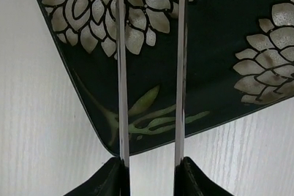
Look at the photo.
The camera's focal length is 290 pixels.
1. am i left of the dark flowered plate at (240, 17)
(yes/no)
yes
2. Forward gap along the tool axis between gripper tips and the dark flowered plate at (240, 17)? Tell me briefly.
Approximately 0.121 meters.
